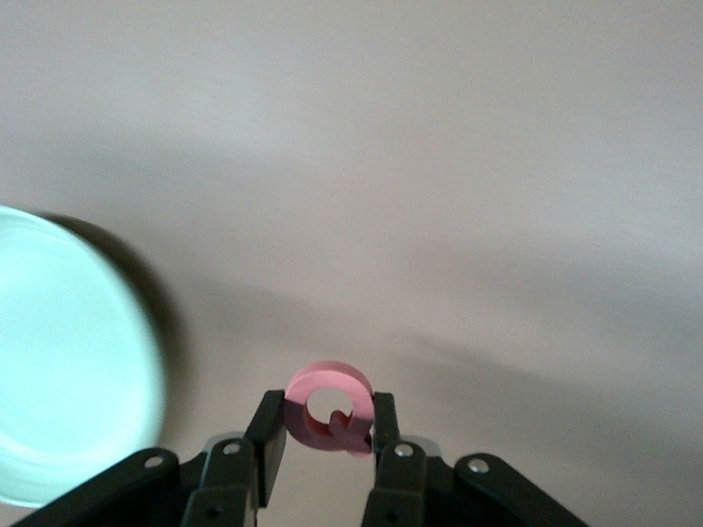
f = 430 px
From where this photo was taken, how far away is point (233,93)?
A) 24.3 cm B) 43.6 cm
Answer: A) 24.3 cm
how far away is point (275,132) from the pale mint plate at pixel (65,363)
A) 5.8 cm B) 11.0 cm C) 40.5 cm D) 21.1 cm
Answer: D) 21.1 cm
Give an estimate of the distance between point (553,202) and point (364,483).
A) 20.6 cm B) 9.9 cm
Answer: A) 20.6 cm
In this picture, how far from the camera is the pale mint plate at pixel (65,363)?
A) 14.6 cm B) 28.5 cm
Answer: B) 28.5 cm
